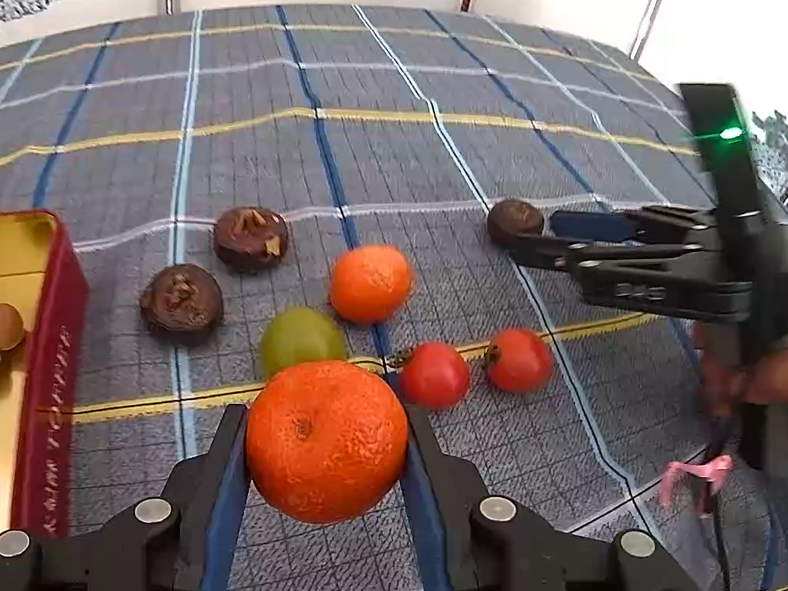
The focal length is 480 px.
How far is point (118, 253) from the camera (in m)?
0.263
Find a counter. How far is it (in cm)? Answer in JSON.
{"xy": [408, 138], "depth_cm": 36.3}
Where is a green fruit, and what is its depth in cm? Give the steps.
Location: (301, 336)
Edge pixels: (258, 348), (339, 327)
Span in pixels = √((339 - 258)² + (348 - 327)²) = 84 px
Real span ≈ 3.6 cm
Distance from the camera = focal length × real span / span in pixels = 480 × 3.6 / 84 = 20.6 cm
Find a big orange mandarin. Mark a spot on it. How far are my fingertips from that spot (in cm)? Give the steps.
Where the fingertips would meet: pixel (325, 422), depth ≈ 13.1 cm
Big orange mandarin: pixel (326, 440), depth ≈ 9.4 cm
Forward = object depth - fingertip depth = 9.4 - 13.1 = -3.7 cm
Right of the fingertips ≈ 0.0 cm
Down from the fingertips ≈ -0.6 cm
Straight-line distance = √(forward² + right² + down²) = √((-3.7)² + 0.0² + (-0.6)²) = 3.7 cm
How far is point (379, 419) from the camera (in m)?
0.098
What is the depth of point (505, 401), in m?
0.228
